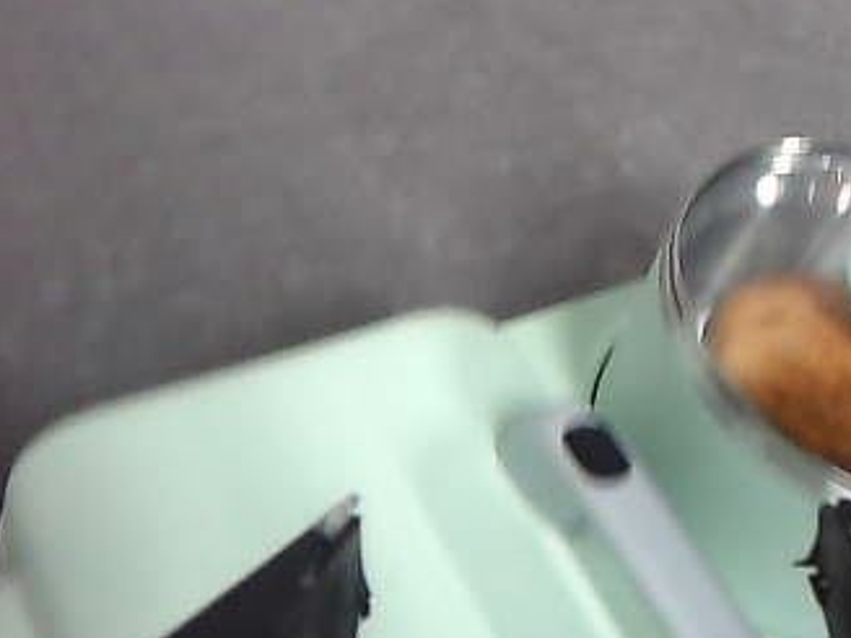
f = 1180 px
What's the approach distance from the fingertips to the orange-brown potato at (x=839, y=379)?
Answer: 23.8 centimeters.
Lateral shift needed to align the end effector with the orange-brown potato at (x=839, y=379)?
Answer: Right by 7.9 centimeters.
